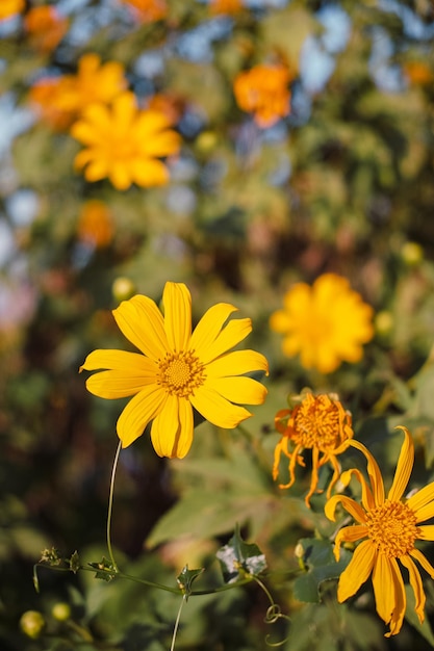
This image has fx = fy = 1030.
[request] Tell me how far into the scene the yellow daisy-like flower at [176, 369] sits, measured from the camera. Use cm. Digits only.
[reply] 50.0
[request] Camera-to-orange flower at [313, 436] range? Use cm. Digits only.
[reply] 49.7
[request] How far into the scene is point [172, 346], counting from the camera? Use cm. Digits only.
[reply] 51.1
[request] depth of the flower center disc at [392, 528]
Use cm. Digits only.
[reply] 47.1
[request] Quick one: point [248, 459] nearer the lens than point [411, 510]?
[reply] no
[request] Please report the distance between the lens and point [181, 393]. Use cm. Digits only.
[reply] 49.9
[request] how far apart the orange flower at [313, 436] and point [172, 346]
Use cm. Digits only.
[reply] 8.3
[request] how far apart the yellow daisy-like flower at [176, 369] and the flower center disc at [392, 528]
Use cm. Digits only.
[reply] 12.7
